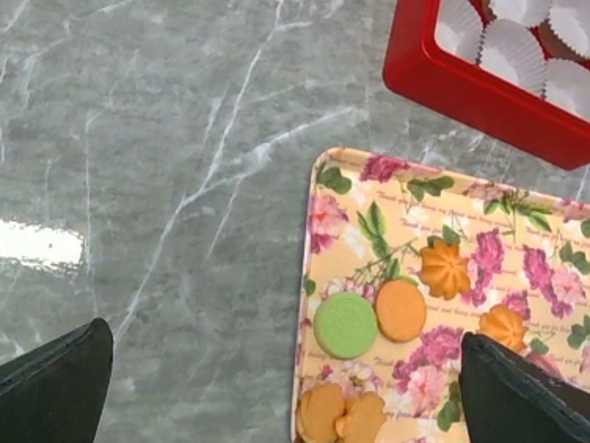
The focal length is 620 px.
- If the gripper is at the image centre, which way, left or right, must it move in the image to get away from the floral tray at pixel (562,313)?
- Left.
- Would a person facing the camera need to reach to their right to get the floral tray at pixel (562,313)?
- No.
